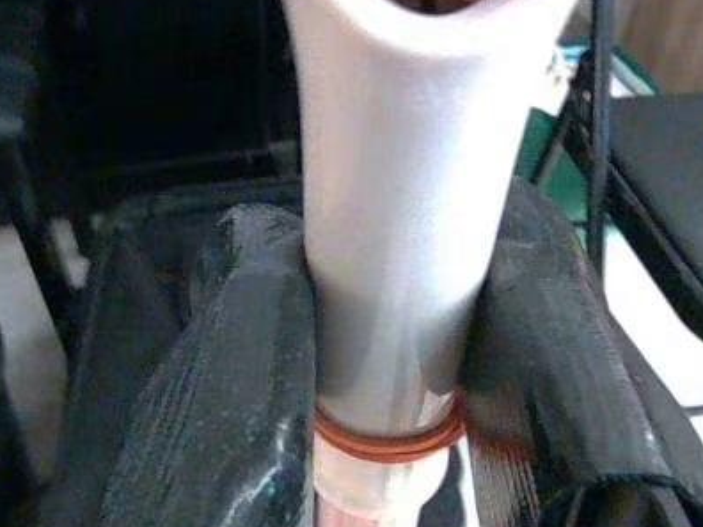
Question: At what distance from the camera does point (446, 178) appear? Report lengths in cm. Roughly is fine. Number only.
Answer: 7

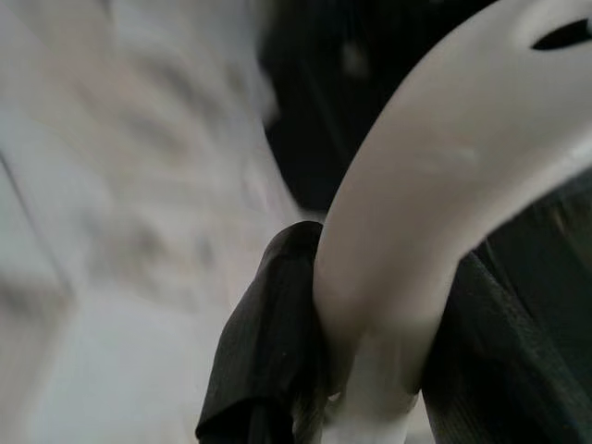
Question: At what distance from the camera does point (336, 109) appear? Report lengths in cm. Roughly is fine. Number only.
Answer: 159

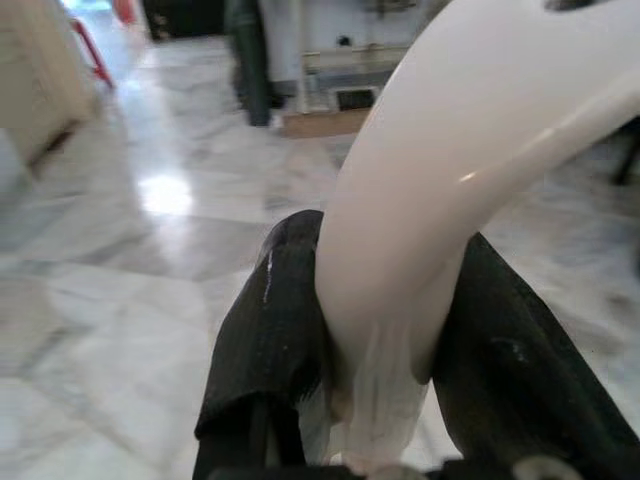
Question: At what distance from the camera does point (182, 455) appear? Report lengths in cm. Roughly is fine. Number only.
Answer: 79

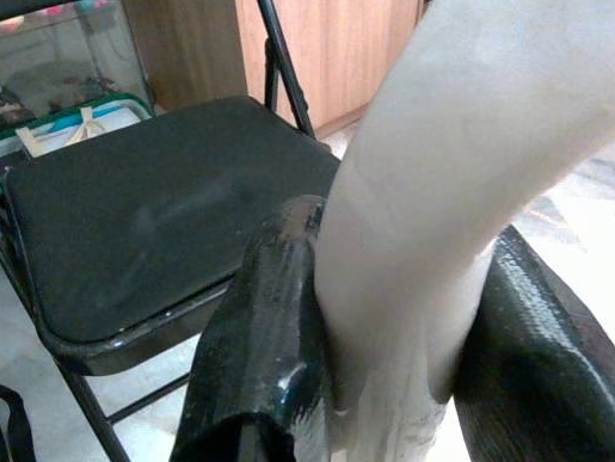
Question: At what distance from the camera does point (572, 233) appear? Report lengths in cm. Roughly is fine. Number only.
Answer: 109

